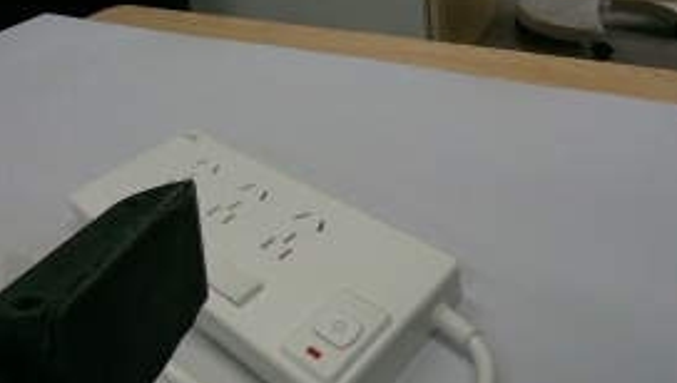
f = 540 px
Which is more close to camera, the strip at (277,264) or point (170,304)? point (170,304)
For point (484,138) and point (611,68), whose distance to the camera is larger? point (611,68)
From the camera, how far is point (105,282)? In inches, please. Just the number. 2.8
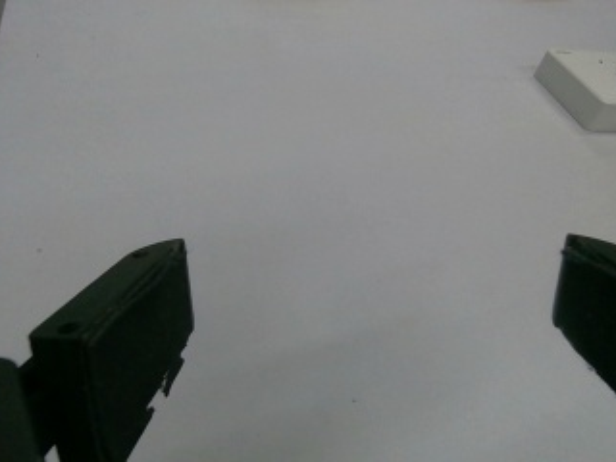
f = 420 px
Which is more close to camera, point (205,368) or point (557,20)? point (205,368)
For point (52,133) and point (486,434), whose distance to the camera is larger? point (52,133)
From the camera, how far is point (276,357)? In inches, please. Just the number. 6.6
